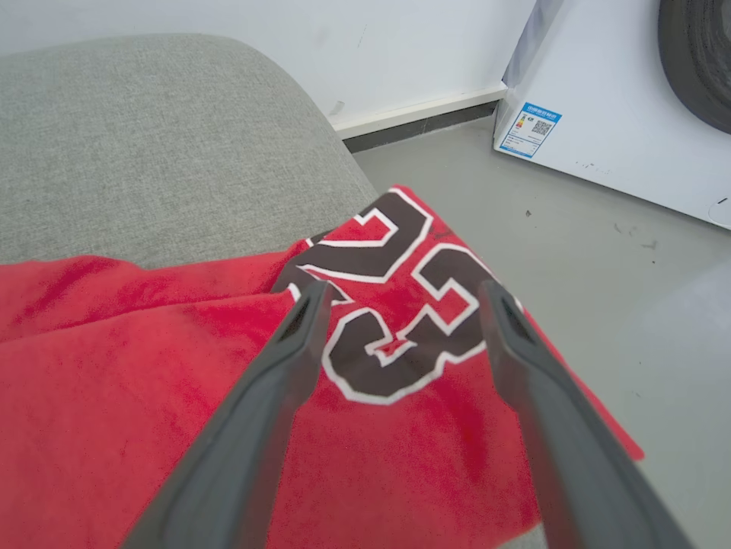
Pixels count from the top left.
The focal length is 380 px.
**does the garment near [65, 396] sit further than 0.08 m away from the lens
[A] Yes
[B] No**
[A] Yes

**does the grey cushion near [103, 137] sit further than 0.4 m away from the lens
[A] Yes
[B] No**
[B] No

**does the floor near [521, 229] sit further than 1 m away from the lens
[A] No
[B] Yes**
[A] No

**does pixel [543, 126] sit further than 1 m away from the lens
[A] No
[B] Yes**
[A] No

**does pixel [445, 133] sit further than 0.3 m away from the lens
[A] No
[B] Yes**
[B] Yes

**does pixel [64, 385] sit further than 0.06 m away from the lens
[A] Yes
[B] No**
[A] Yes

